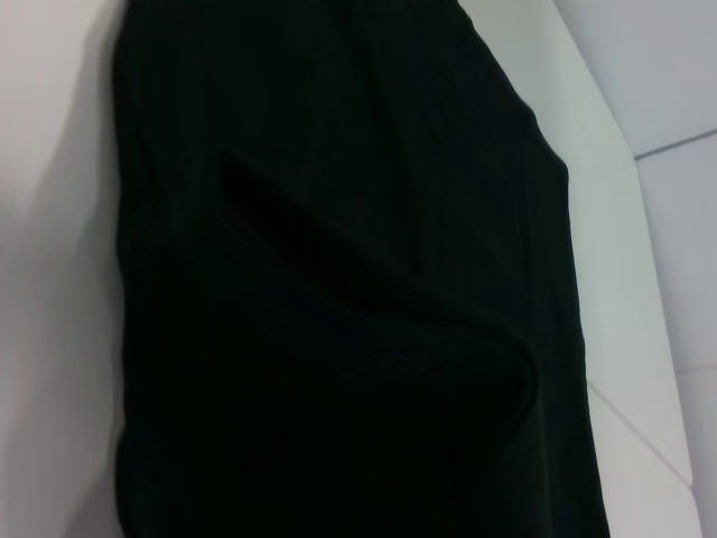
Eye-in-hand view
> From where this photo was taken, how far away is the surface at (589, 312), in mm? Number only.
700
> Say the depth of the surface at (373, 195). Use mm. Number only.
377
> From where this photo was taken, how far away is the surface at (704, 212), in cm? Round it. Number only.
104
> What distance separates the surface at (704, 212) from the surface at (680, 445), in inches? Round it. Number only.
14
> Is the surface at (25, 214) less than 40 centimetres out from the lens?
Yep
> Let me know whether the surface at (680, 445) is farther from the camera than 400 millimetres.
Yep
